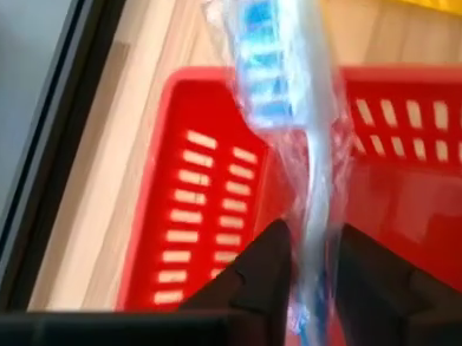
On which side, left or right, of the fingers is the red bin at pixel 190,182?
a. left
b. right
a. left
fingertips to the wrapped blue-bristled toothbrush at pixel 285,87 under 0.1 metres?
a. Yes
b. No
a. Yes
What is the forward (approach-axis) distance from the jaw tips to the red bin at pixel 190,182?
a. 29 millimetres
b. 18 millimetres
a. 29 millimetres
